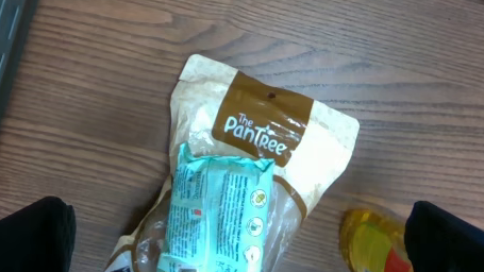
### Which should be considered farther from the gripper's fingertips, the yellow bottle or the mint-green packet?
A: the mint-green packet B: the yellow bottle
B

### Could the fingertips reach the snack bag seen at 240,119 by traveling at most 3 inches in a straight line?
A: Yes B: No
B

